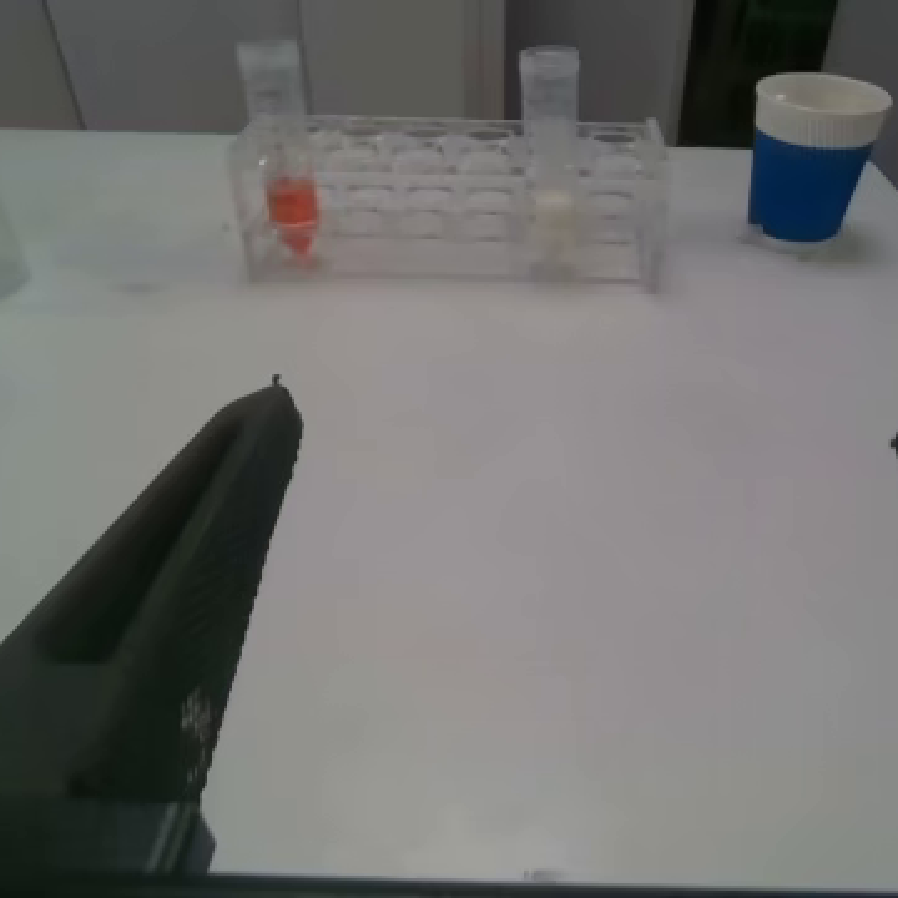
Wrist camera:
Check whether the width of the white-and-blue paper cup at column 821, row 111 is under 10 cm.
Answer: yes
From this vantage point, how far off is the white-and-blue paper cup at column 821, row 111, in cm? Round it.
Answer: ~45 cm
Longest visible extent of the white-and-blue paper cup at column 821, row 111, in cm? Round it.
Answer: ~10 cm
